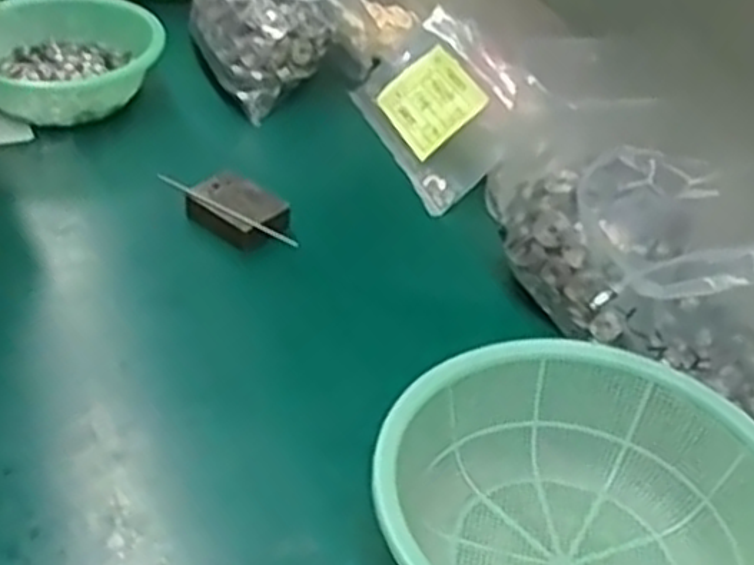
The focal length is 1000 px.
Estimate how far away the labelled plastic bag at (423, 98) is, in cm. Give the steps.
Opposite edges: (392, 157), (498, 57)
True span ≈ 11.1 cm
Span in the image = sqrt((498 - 392)^2 + (157 - 57)^2) = 146 px
Distance = focal length * true span / span in the image = 1000 * 11.1 / 146 = 76.0 cm
